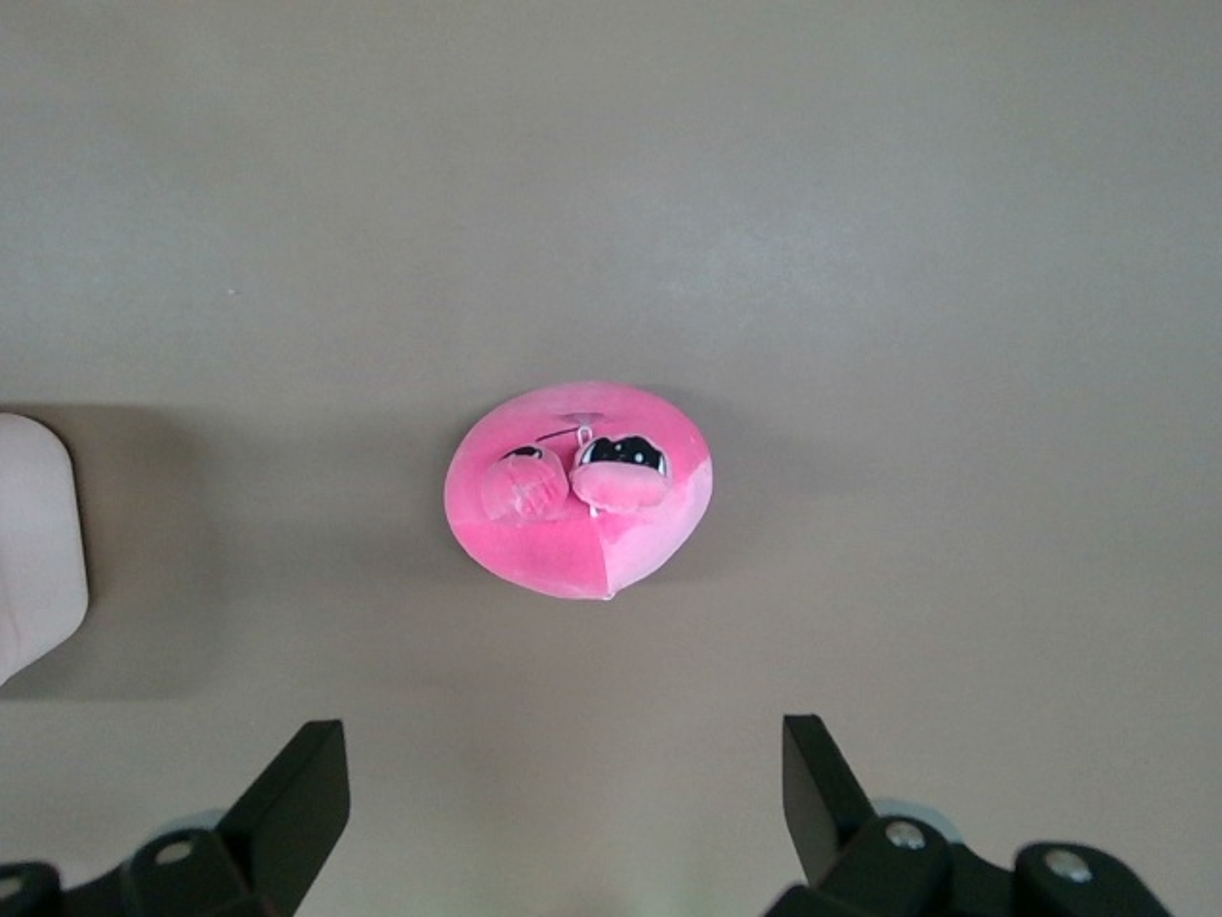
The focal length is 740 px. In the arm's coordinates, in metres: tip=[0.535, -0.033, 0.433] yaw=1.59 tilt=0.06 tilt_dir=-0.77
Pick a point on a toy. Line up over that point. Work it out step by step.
Toy: at (579, 486)
Spot straight below the gripper: (610, 497)
Error right in the picture ≈ -0.018 m
Error up in the picture ≈ 0.006 m
Picture right, in the arm's axes = (cos(yaw), sin(yaw)) = (cos(1.59), sin(1.59)) = (-0.019, 1.000)
Picture up, in the arm's axes = (-sin(yaw), cos(yaw)) = (-1.000, -0.019)
Move = error right * picture right + error up * picture up = -0.018 * (-0.019, 1.000) + 0.006 * (-1.000, -0.019) = (-0.006, -0.018) m
New position = tip + move = (0.535, -0.033) + (-0.006, -0.018) = (0.529, -0.051) m
Distance to move = sqrt((-0.006)^2 + (-0.018)^2) = 0.019 m
Already lined up (within 0.02 m)? 0.019 < 0.02, so yes
